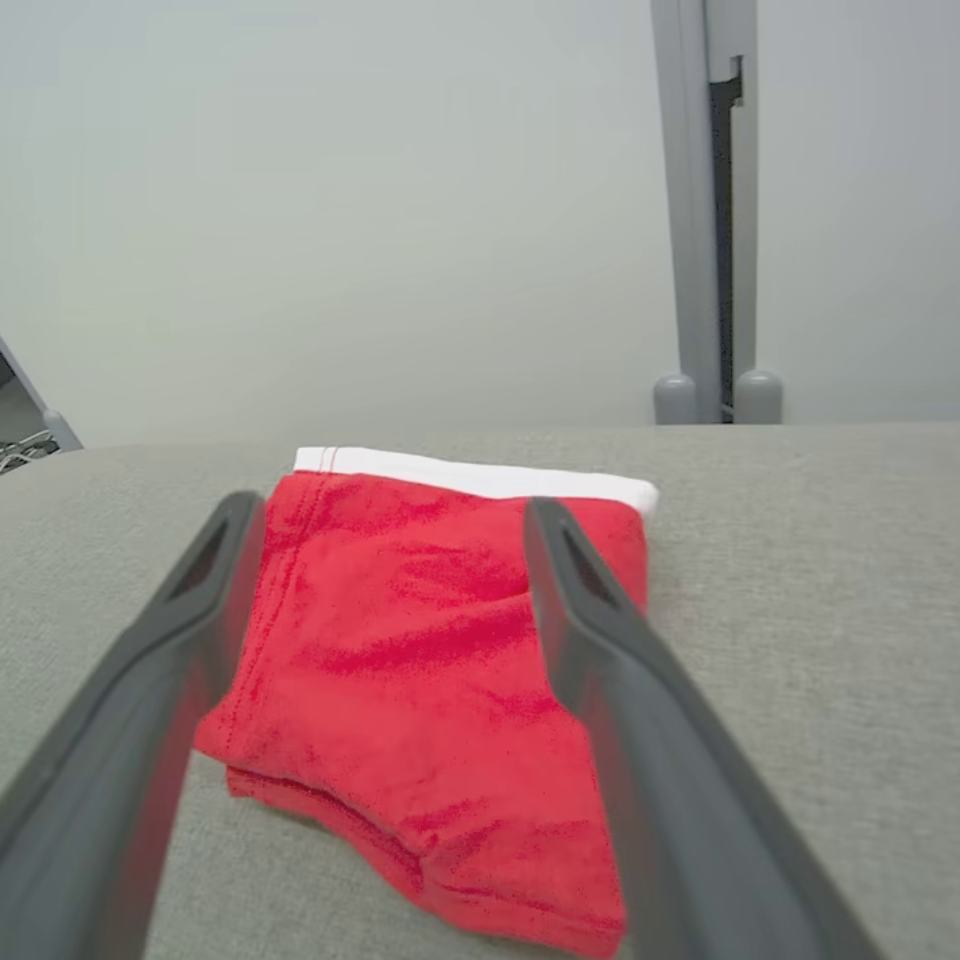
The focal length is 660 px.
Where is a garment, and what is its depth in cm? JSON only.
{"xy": [388, 726], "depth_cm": 19.6}
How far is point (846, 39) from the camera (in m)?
0.435
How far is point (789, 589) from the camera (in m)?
0.249
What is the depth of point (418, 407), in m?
0.787
